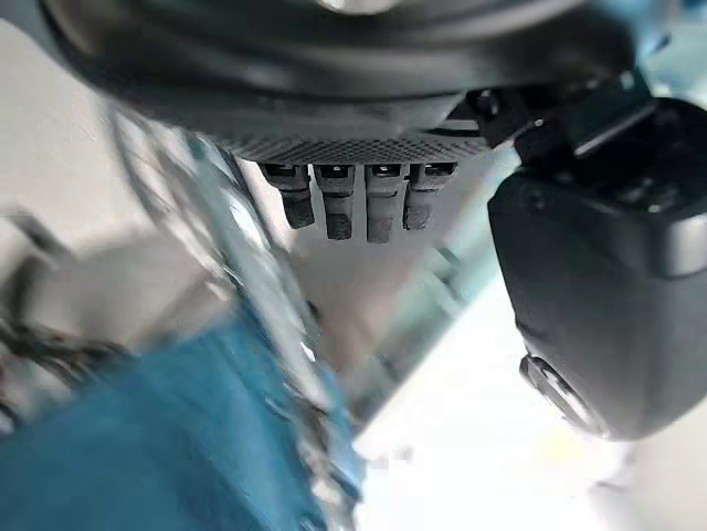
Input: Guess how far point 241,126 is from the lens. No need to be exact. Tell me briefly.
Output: Depth: 58 mm.
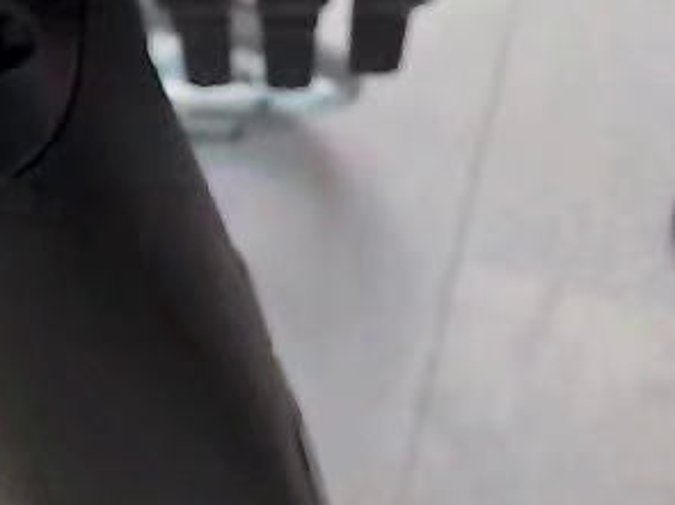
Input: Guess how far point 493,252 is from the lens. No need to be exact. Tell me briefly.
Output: Depth: 640 mm.
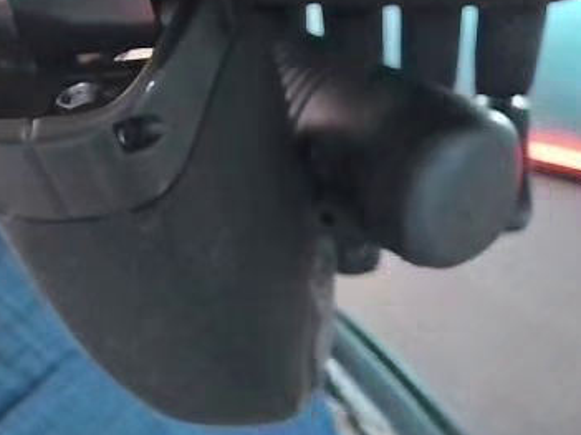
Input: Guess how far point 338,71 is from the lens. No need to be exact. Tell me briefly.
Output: Depth: 82 mm.
